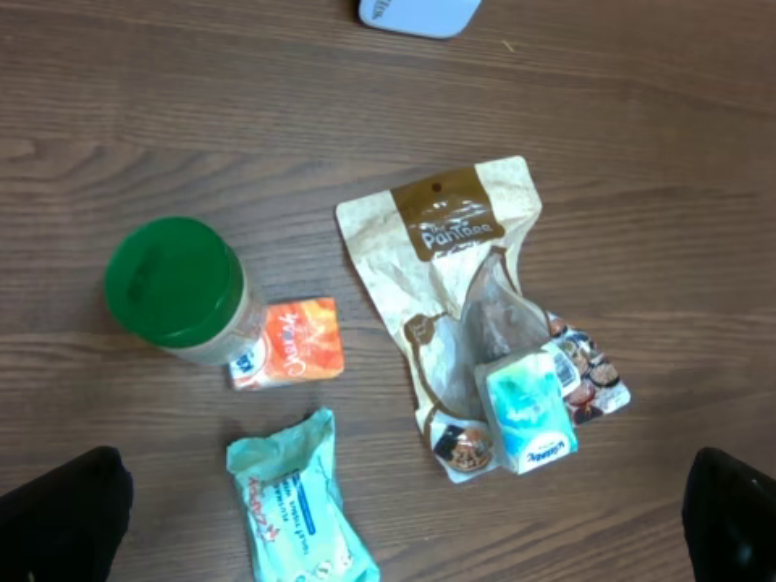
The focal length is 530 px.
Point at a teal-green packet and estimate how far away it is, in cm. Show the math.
Pixel: (309, 548)
Endpoints: (248, 524), (340, 497)
Span in pixels = √((340 - 248)² + (524 - 497)²) = 96 px
Real span ≈ 5.9 cm
Distance = focal length × real span / span in pixels = 530 × 5.9 / 96 = 32.6 cm
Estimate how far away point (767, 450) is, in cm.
50.1
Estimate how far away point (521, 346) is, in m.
0.379
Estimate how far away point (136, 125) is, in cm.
35.2
